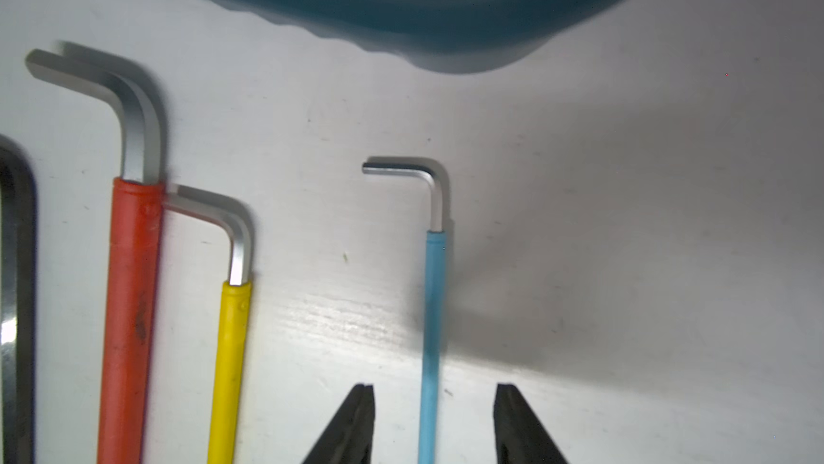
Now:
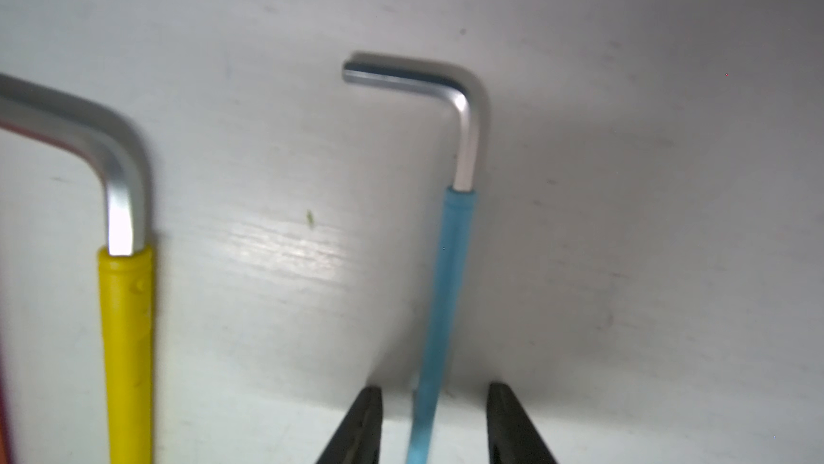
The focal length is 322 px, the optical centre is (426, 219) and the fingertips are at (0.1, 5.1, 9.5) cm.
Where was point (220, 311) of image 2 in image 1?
[288, 323]
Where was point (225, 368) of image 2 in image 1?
[289, 367]
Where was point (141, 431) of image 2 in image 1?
[232, 417]
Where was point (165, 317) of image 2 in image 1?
[253, 332]
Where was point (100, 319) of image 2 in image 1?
[217, 328]
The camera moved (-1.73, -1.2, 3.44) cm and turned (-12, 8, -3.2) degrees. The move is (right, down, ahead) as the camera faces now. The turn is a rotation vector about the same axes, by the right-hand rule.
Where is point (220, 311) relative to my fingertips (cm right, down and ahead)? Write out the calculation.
Same point in image 1: (288, 323)
Lens distortion: small
With the camera's turn undone = (288, 323) rotated by (12, -8, 3.2) degrees = (234, 248)
Disparity in y = 248 - 311 = -63 px
Pixels from centre = 248 - 219 = 29 px
Depth = (focal length × move down - pixels from centre × move ahead) / disparity = (322 × (-1.2) - 29 × 3.44) / (-63) = (-386.4 - 99.76) / (-63) = -486.16 / (-63) = 7.7 cm
Right of the camera ≈ -5.0 cm
Down from the camera ≈ 2.0 cm
From the fingertips = (right, down, depth) - fingertips = (-5.0, 2.0, 7.7) - (0.1, 5.1, 9.5) = (-5.1, -3.1, -1.8) cm
Would the fingertips close on that exact spot? no
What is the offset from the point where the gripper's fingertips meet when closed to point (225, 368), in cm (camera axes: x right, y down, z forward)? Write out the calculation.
Same point in image 1: (289, 367)
Lens distortion: small
With the camera's turn undone = (289, 367) rotated by (12, -8, 3.2) degrees = (238, 290)
Disparity in y = 290 - 368 = -78 px
Pixels from centre = 290 - 219 = 71 px
Depth = (focal length × move down - pixels from centre × move ahead) / disparity = (322 × (-1.2) - 71 × 3.44) / (-78) = (-386.4 - 244.24) / (-78) = -630.64 / (-78) = 8.1 cm
Right of the camera ≈ -5.1 cm
Down from the camera ≈ 3.5 cm
From the fingertips = (right, down, depth) - fingertips = (-5.1, 3.5, 8.1) - (0.1, 5.1, 9.5) = (-5.2, -1.6, -1.4) cm
Would the fingertips close on that exact spot? no
